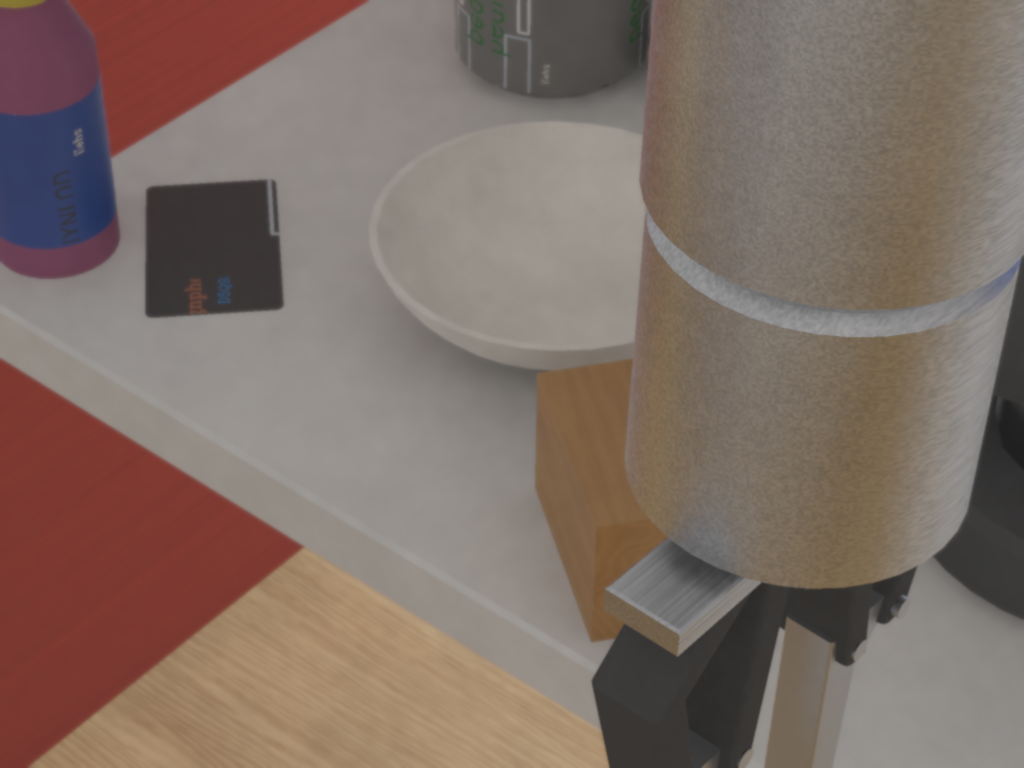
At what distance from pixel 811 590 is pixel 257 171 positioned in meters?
0.580

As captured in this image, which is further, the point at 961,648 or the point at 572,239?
the point at 572,239

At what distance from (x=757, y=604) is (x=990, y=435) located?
1.399 ft

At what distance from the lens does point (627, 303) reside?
90.6 cm

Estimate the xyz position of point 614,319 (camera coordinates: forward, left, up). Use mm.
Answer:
(899, -40, 25)

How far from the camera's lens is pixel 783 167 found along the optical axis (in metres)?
0.327

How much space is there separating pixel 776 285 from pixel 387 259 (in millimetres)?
552

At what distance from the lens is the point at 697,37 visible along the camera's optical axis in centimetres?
32.6

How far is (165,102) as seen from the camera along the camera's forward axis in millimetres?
1530

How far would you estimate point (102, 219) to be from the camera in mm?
917

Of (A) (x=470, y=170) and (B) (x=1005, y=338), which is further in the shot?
(A) (x=470, y=170)

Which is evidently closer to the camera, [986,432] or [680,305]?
[680,305]

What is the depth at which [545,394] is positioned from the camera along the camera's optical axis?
0.790 meters

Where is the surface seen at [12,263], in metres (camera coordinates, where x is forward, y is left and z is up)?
(0.921, 0.198, 0.048)

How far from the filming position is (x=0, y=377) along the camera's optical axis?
1518 mm

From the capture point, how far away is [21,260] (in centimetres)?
91.7

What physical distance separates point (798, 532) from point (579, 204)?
1.898 feet
